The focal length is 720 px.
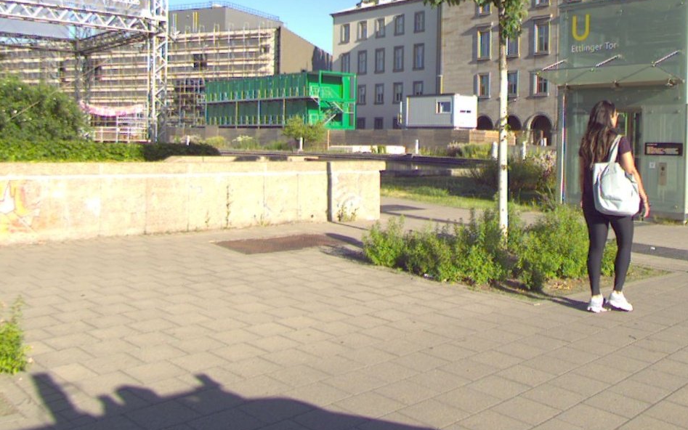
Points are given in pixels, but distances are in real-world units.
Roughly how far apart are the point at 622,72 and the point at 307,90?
63.8 metres

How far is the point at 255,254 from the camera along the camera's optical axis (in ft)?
27.1

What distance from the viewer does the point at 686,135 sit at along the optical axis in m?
13.0

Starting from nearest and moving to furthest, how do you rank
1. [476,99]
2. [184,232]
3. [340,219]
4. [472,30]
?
[184,232] < [340,219] < [476,99] < [472,30]

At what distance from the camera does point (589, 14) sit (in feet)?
46.8

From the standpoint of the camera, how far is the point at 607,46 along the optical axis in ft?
46.2

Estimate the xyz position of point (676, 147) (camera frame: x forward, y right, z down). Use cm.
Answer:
(1312, 618, -121)

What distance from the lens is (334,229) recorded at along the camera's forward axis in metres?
10.2

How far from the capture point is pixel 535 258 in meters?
7.43

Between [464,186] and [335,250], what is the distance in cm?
1047

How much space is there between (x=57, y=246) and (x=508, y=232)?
5.27 metres

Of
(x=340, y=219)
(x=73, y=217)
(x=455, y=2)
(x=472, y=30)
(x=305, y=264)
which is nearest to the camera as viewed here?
(x=305, y=264)

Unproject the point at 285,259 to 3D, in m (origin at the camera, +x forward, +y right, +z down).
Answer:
(7.97, -0.63, 0.46)

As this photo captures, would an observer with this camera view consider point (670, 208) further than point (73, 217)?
Yes

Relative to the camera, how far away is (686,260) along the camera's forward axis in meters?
8.77

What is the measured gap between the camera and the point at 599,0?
14.1 m

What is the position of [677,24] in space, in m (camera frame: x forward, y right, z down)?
(12.94, 6.21, -3.41)

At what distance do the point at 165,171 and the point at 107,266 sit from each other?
2.61 m

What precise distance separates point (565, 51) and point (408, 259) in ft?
28.5

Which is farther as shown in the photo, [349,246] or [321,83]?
[321,83]

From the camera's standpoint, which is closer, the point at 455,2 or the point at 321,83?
the point at 455,2

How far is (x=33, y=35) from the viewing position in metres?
19.5

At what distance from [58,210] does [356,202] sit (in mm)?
4721
